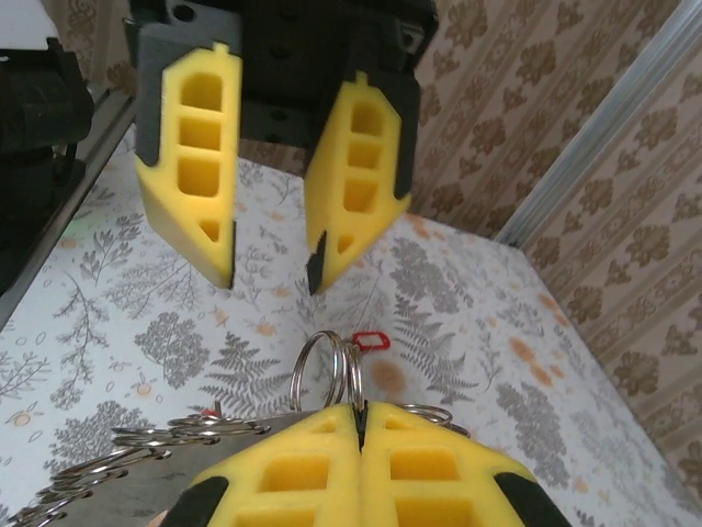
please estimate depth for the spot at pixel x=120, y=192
approximately 0.464 m
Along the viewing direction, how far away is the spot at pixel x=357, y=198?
approximately 0.137 m
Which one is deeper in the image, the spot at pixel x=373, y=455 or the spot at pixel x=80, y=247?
the spot at pixel x=80, y=247
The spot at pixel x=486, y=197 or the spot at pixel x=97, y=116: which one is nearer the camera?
the spot at pixel x=97, y=116
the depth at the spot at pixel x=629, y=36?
approximately 0.679 m
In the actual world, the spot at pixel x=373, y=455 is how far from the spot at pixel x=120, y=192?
approximately 0.485 m
